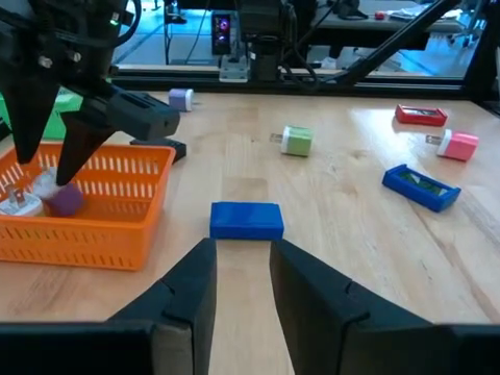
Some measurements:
how far sideways is the blue block seen at (244, 220) from the tool tip
I need it in millimeters. Format: JSON Count right as positive. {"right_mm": 17}
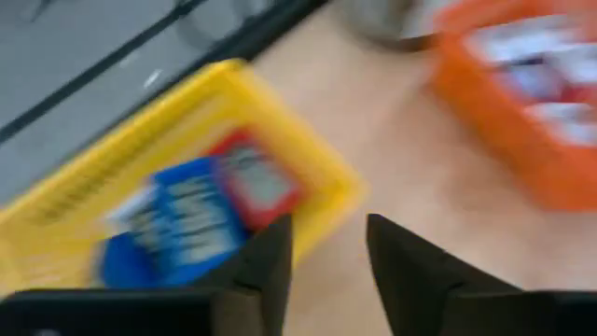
how far sideways is the yellow tray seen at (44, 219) from the tool tip
I need it in millimeters. Format: JSON Positive means right. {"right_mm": -138}
